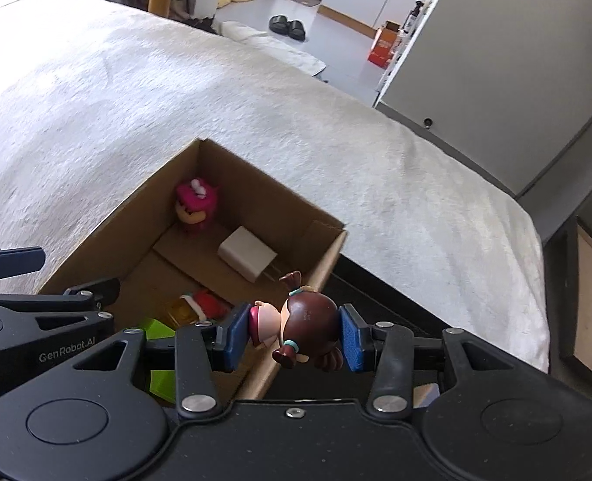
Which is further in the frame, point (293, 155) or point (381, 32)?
point (381, 32)

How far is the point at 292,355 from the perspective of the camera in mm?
120

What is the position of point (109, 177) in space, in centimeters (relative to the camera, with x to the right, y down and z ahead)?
(-21.7, -7.2, 32.9)

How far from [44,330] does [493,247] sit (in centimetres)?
58.4

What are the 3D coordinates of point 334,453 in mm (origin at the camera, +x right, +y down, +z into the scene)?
(6, 35, 45)

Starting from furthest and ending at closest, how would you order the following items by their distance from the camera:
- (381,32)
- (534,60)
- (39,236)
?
(381,32)
(534,60)
(39,236)

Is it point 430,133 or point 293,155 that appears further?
point 430,133

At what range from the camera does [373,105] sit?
151.0cm

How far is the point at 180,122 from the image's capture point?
42.1cm

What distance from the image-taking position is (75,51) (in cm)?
44.9

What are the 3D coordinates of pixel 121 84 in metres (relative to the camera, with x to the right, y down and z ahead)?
(-0.287, -0.255, 0.432)

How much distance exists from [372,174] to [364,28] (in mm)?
2314

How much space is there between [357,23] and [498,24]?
1492 mm

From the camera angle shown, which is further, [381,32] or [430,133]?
[381,32]

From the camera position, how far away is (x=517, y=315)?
41.8 cm

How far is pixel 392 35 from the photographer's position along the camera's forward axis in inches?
65.60

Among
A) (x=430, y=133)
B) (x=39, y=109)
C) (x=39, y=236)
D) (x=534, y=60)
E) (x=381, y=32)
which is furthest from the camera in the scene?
(x=381, y=32)

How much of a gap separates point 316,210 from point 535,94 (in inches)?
58.55

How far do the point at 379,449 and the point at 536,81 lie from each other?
1.624 meters

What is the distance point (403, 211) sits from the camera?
0.465m

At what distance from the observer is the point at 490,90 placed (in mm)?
1174

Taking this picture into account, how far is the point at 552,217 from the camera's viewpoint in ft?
3.752

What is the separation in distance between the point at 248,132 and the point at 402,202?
25.5 cm
